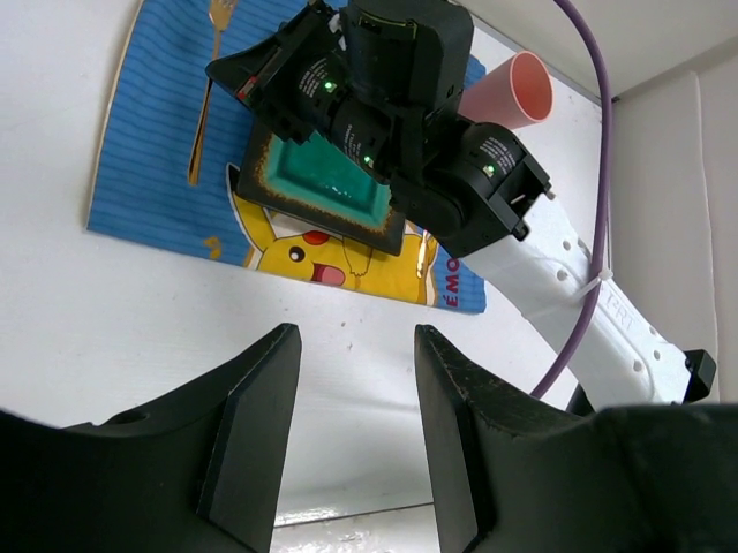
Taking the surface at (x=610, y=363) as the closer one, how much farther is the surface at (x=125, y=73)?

8.2 cm

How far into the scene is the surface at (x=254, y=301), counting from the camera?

45.6 cm

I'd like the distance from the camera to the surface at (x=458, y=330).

61.1 cm

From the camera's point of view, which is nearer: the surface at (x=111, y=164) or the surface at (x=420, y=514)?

The surface at (x=111, y=164)

